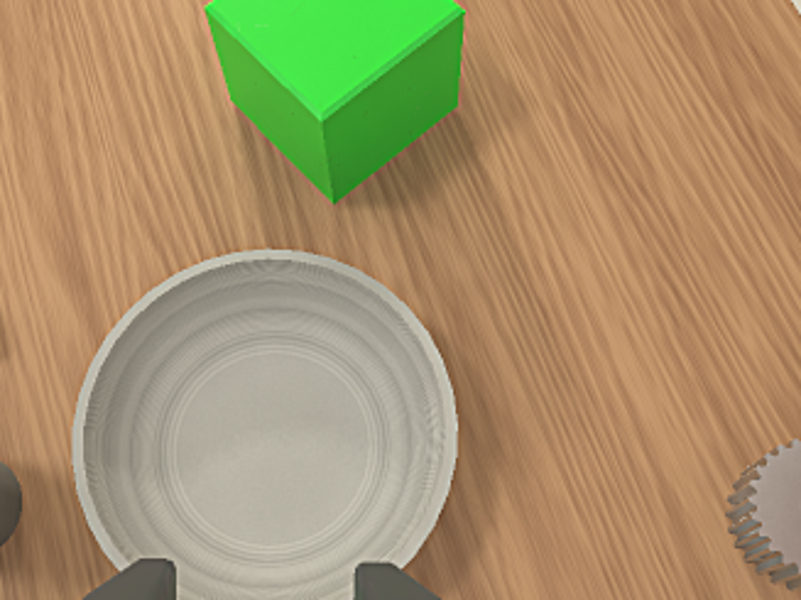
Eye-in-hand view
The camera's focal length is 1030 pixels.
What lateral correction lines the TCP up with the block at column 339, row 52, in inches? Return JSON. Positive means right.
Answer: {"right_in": 0.8}
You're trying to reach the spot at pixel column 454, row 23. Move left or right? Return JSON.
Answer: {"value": "right"}
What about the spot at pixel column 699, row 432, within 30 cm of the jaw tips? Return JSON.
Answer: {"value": true}
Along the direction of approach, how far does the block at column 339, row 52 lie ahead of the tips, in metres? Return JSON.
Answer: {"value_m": 0.133}
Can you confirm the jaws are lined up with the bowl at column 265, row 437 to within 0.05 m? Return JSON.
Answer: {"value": true}
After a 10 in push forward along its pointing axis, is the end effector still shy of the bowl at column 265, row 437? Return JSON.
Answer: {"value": false}
